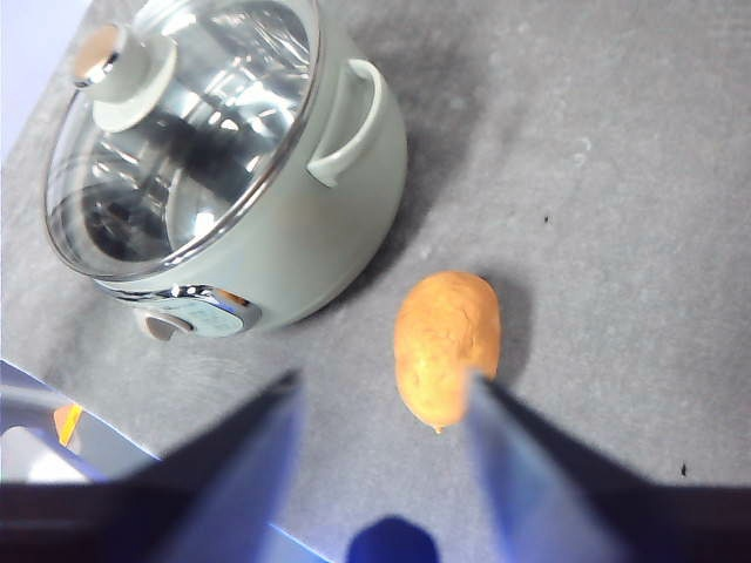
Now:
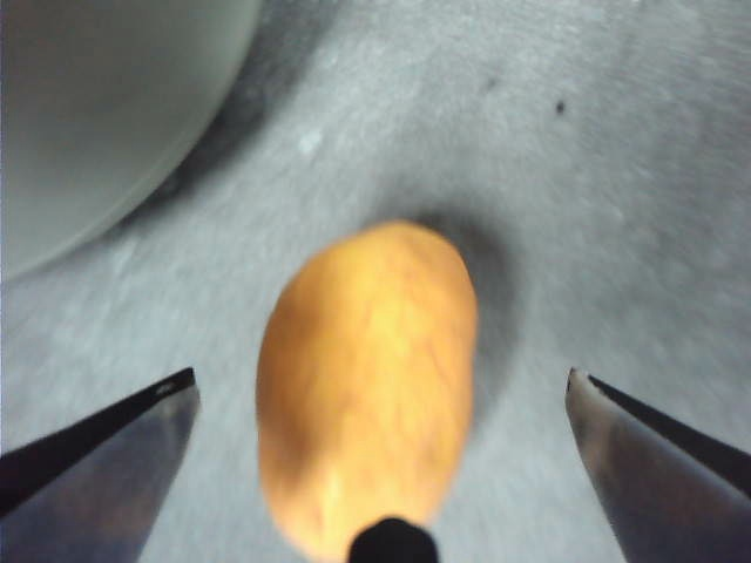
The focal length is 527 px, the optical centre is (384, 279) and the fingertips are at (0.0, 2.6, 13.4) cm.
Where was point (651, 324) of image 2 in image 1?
[604, 315]
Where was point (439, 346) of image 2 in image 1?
[467, 309]
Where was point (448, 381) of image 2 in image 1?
[471, 321]
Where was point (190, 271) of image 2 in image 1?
[370, 319]
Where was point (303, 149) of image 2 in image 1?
[422, 256]
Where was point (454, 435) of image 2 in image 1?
[476, 346]
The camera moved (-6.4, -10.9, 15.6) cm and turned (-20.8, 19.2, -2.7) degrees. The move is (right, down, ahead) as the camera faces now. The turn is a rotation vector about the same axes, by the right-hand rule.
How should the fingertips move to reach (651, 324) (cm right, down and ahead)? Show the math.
Same point in image 1: (604, 315)
Lens distortion: small
With the camera's turn undone = (604, 315) rotated by (20.8, -19.2, 2.7) degrees = (421, 128)
Parallax in x = 421 - 651 = -230 px
Pixels from centre = 421 - 384 = 37 px
Depth = (focal length * move right - pixels from centre * move ahead) / parallax = (527 * (-6.4) - 37 * 15.6) / (-230) = (-3372.8 - 577.2) / (-230) = -3950 / (-230) = 17.2 cm
Right of the camera = (x - centre x) * depth / focal length = (651 - 384) * 17.2 / 527 = 8.7 cm
Down from the camera = (y - centre y) * depth / focal length = (324 - 279) * 17.2 / 527 = 1.5 cm
From the fingertips = (right, down, depth) - fingertips = (8.7, 1.5, 17.2) - (0.0, 2.6, 13.4) = (8.7, -1.1, 3.8) cm
Between the fingers? no
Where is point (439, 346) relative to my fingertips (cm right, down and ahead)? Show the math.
Same point in image 1: (467, 309)
Lens distortion: small
With the camera's turn undone = (467, 309) rotated by (20.8, -19.2, 2.7) degrees = (290, 110)
Parallax in y = 110 - 346 = -236 px
Pixels from centre = 110 - 279 = -169 px
Depth = (focal length * move down - pixels from centre * move ahead) / parallax = (527 * (-10.9) - (-169) * 15.6) / (-236) = (-5744.3 - (-2636.4)) / (-236) = -3107.9 / (-236) = 13.2 cm
Right of the camera = (x - centre x) * depth / focal length = (439 - 384) * 13.2 / 527 = 1.4 cm
Down from the camera = (y - centre y) * depth / focal length = (346 - 279) * 13.2 / 527 = 1.7 cm
From the fingertips = (right, down, depth) - fingertips = (1.4, 1.7, 13.2) - (0.0, 2.6, 13.4) = (1.4, -0.9, -0.2) cm
Between the fingers? yes
